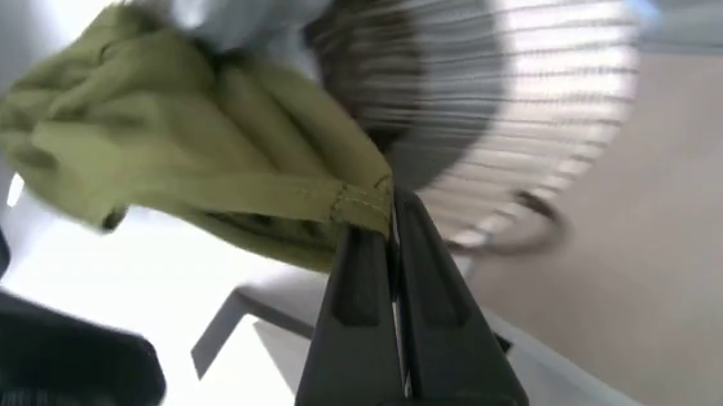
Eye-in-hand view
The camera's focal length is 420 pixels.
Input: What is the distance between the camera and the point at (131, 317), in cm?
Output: 70.9
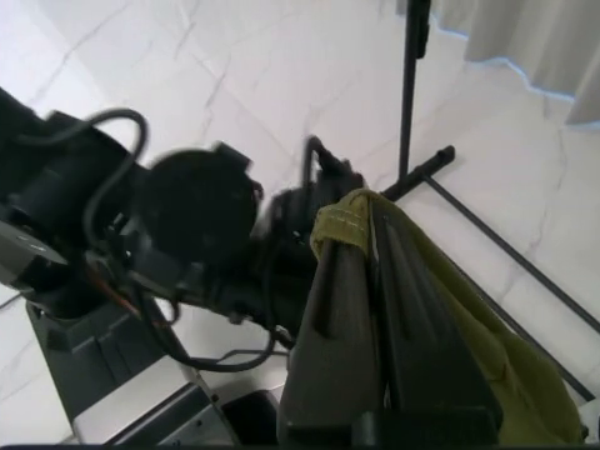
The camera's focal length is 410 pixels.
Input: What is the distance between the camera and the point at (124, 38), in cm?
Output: 181.7
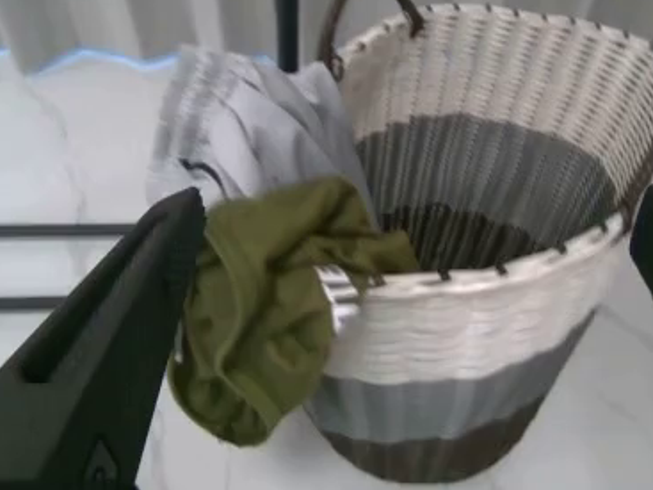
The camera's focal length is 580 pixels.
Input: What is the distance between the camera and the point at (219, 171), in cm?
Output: 42.0
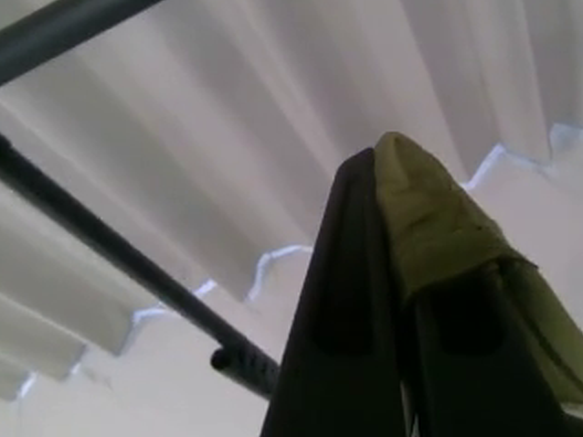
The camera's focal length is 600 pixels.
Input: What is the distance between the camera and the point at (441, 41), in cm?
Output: 113.5
